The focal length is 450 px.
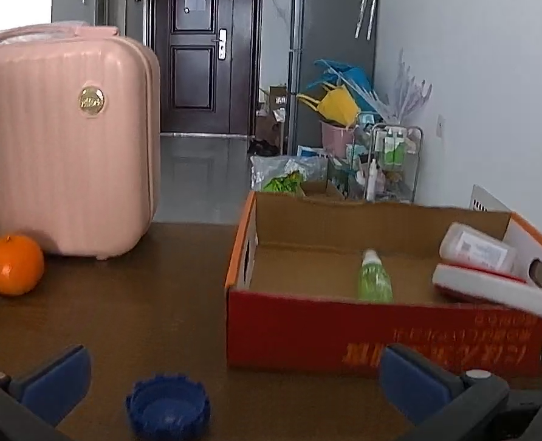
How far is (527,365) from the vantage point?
317mm

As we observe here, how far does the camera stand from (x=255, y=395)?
0.30m

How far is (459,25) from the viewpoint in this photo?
155.4cm

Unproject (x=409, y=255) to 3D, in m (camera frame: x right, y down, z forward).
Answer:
(0.164, 0.040, 0.519)

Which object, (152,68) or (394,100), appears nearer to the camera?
(152,68)

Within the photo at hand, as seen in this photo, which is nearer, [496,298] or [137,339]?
[496,298]

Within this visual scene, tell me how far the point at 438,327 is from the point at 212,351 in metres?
0.17

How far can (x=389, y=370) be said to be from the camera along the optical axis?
0.13m

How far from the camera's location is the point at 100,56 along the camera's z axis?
376mm

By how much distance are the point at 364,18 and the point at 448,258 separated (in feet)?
8.71

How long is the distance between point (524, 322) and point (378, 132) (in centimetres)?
169.6

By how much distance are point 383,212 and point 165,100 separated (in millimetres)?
4371

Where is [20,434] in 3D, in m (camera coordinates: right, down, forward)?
(-0.043, 0.037, 0.064)

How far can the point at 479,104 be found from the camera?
143.7 centimetres

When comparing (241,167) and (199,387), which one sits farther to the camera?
(241,167)

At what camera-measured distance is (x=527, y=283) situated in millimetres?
434

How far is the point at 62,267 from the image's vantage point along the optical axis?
0.45 m

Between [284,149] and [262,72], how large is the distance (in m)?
1.57

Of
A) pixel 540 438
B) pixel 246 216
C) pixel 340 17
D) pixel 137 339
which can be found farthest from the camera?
pixel 340 17

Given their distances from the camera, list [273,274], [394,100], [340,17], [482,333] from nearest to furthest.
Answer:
[482,333] < [273,274] < [394,100] < [340,17]

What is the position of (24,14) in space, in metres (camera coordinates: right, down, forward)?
(-1.403, -1.216, 2.160)

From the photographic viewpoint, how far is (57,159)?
407 millimetres

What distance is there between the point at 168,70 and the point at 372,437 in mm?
4593
